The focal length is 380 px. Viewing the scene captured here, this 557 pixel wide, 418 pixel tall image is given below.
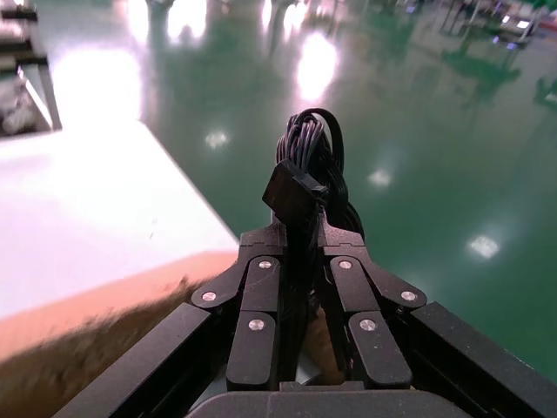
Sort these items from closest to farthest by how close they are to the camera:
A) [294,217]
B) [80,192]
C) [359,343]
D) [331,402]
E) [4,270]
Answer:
[331,402], [359,343], [294,217], [4,270], [80,192]

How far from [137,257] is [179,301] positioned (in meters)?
0.375

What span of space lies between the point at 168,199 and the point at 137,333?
492mm

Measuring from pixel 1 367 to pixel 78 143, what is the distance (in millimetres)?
700

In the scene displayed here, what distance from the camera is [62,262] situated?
54.6cm

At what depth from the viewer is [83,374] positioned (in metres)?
0.206

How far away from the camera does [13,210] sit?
0.611 meters

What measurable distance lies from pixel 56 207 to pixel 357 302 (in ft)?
2.181

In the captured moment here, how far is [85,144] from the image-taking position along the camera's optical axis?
0.784m

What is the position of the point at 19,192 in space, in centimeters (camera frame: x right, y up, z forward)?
(-44.8, 2.8, 64.4)

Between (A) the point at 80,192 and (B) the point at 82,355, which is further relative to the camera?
(A) the point at 80,192

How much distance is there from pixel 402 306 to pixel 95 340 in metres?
0.175

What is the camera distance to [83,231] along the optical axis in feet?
1.970

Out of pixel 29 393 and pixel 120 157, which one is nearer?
pixel 29 393

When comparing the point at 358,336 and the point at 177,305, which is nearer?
the point at 358,336

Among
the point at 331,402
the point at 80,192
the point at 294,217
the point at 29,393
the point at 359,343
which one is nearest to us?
the point at 331,402

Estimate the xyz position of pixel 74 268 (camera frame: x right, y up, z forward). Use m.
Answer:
(-0.296, -0.087, 0.542)

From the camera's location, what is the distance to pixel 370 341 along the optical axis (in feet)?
0.277

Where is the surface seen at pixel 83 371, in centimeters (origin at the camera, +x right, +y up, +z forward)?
(-10.8, -9.0, 20.6)

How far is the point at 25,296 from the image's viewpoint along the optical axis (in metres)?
0.496

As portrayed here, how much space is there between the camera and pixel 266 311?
95 mm

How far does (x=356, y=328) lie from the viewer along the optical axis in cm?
8.9
